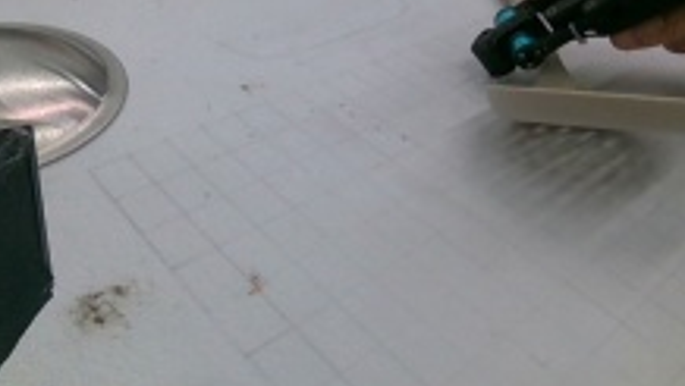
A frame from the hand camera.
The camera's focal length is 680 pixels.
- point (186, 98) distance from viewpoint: 349 mm
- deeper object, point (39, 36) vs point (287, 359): Point (39, 36)
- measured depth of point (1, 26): 368 mm
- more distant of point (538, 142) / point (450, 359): Point (538, 142)
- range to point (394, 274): 271 mm
